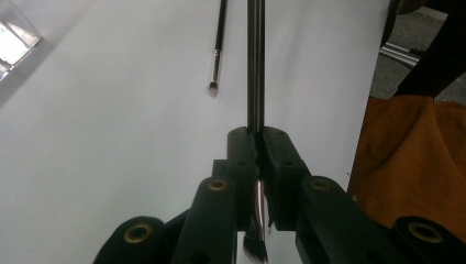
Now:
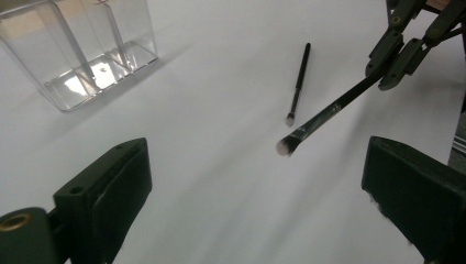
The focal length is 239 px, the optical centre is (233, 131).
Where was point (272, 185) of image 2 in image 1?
[202, 167]
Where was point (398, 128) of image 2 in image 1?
[322, 75]
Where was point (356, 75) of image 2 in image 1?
[279, 20]
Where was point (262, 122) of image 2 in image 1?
[183, 99]
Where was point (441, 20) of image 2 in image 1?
moved
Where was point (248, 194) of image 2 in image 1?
[180, 182]
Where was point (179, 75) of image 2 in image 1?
[77, 57]
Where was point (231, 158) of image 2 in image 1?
[156, 148]
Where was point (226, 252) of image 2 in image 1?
hidden
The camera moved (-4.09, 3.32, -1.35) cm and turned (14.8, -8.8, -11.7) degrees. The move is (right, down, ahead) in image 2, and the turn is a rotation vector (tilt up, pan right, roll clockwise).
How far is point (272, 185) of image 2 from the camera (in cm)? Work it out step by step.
Match in image 1: (202, 167)
Lens distortion: small
Corrected for the turn = (202, 167) rotated by (-14.8, 8.8, 11.7) degrees = (224, 229)
Parallax in x = 224 − 272 = -48 px
Pixels from centre = 224 − 233 = -9 px
Depth = (focal length × move right − pixels from centre × move ahead) ÷ parallax = (239 × (-4.09) − (-9) × (-1.35)) ÷ (-48) = (-977.51 − 12.15) ÷ (-48) = -989.66 ÷ (-48) = 20.6 cm
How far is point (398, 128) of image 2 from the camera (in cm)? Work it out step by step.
Match in image 1: (322, 75)
Lens distortion: small
Corrected for the turn = (322, 75) rotated by (-14.8, 8.8, 11.7) degrees = (369, 160)
Parallax in y = 160 − 128 = 32 px
Pixels from centre = 160 − 131 = 29 px
Depth = (focal length × move down − pixels from centre × move ahead) ÷ parallax = (239 × 3.32 − 29 × (-1.35)) ÷ 32 = (793.48 − (-39.15)) ÷ 32 = 832.63 ÷ 32 = 26.0 cm
